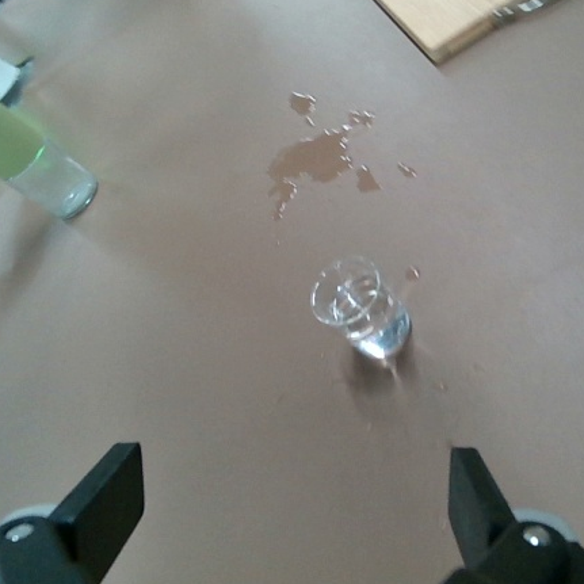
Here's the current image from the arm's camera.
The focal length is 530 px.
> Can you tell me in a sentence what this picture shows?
A small clear glass stands on a brownish surface near a puddle of spilled liquid, with two black gripper fingers at the bottom of the view.
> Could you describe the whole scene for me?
Two black gripper fingers reach in from the bottom corners over a plain brownish surface, where a small clear glass stands near a splash of liquid. Another clear glass with something green in or behind it is at the left edge. The corner of a light wooden-looking item pokes in at the top right.
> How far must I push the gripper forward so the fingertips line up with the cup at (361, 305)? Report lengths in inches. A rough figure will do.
Still 9 inches.
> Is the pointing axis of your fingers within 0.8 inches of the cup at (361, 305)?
No.
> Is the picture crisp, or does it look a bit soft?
It looks a bit soft and grainy, with little fine detail.
